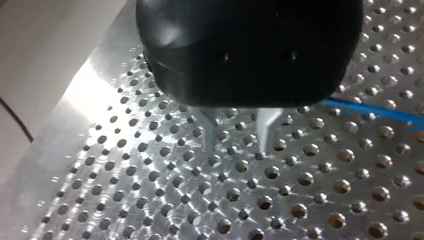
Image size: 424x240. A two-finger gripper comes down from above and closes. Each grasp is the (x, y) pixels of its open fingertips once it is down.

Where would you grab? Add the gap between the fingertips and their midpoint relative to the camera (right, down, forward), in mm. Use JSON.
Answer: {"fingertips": [[190, 130], [228, 122]], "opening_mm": 29, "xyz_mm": [-4, -2, 217]}

